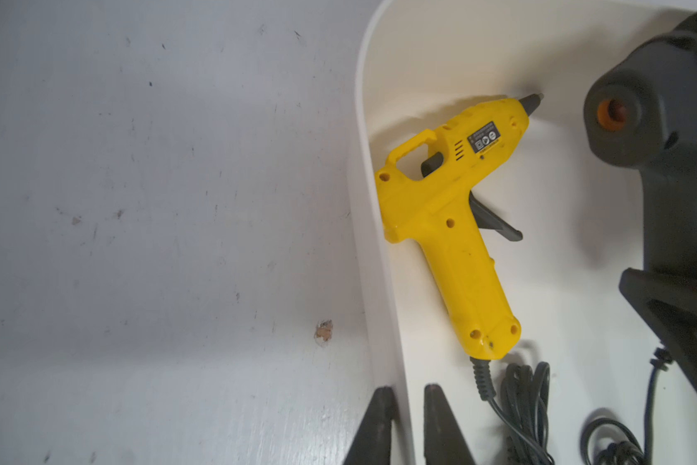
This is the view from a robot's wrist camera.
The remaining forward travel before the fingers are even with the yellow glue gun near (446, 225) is 6.7 centimetres.
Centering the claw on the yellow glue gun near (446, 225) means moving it 3.5 centimetres to the right and 2.1 centimetres up.
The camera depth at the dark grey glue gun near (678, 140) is 10.5 centimetres.
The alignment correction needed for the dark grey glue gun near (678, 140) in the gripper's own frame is 11.2 centimetres to the right and 6.7 centimetres up.
